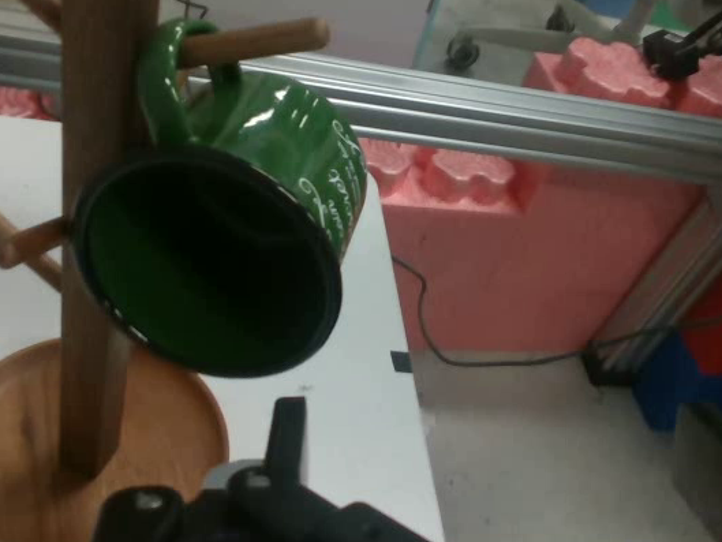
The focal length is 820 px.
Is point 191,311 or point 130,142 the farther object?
point 191,311

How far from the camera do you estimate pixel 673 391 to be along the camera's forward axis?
4.376 ft

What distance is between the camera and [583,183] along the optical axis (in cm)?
112.6

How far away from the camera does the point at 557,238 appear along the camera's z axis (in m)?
1.20

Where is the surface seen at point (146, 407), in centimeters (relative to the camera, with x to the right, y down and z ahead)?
(-12.6, 8.0, 48.3)

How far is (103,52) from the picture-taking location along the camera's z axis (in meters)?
0.24

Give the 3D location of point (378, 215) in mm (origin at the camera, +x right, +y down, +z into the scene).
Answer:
(15, -46, 676)

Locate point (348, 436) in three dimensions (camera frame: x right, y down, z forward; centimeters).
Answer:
(-0.8, 10.5, 52.2)

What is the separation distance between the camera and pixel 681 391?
51.86 inches

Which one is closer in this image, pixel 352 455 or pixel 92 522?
pixel 92 522

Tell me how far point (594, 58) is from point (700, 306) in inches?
17.24

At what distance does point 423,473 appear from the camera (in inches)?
20.38

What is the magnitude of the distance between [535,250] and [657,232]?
0.18 metres

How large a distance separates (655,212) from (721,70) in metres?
0.21

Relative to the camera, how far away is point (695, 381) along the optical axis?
1.29 meters

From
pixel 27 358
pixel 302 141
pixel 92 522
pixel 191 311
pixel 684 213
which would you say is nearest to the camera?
pixel 302 141

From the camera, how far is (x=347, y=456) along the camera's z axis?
51.2cm

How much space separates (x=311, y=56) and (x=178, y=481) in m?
0.58

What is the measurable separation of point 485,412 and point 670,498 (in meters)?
0.31

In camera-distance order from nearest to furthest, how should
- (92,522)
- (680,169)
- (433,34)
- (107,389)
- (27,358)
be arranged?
1. (107,389)
2. (92,522)
3. (27,358)
4. (680,169)
5. (433,34)

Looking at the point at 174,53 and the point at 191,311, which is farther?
the point at 191,311

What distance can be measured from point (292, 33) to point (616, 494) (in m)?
1.20

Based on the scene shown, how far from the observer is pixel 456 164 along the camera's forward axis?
112.0 cm
